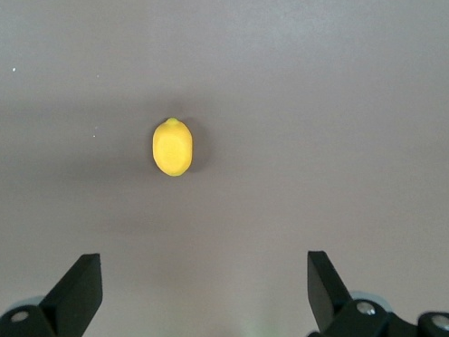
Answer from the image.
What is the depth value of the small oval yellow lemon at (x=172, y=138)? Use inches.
roughly 20.2 in
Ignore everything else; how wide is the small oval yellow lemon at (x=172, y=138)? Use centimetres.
roughly 5.9 cm
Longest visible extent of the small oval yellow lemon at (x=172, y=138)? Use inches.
roughly 3.5 in
